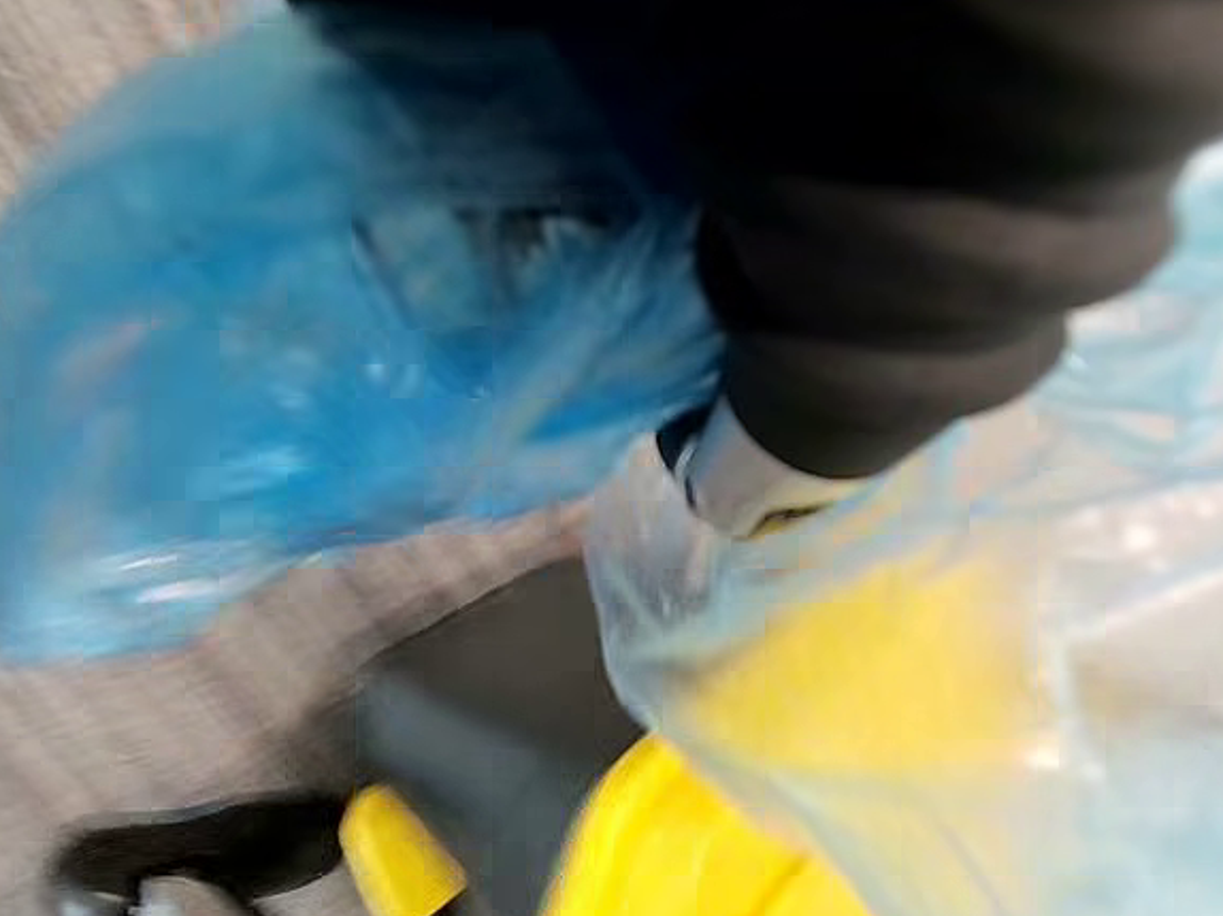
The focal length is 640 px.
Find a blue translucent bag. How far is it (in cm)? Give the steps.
Position in the image: (346, 284)
Opposite edges: (193, 55), (372, 541)
Size in the image = √((372 - 193)² + (541 - 55)²) = 518 px
True size ≈ 7.1 cm
Depth = focal length × true size / size in the image = 640 × 7.1 / 518 = 8.8 cm
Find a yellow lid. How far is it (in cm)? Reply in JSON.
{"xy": [408, 878], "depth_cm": 45.5}
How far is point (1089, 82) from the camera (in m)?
0.04
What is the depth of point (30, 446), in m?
0.10
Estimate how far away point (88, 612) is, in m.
0.10
